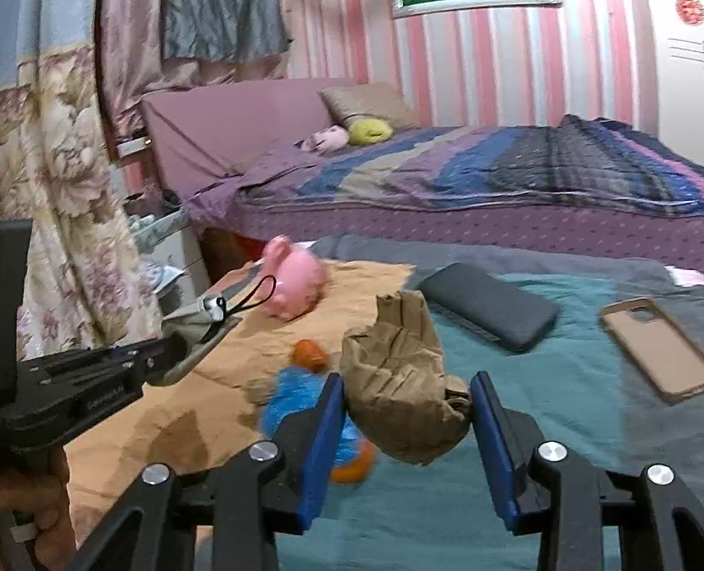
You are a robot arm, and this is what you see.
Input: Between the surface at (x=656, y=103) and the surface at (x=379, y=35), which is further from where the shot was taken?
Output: surface at (x=379, y=35)
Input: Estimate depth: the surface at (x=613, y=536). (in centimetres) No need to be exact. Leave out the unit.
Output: 14
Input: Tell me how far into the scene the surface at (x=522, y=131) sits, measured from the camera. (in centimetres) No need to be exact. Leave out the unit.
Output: 187
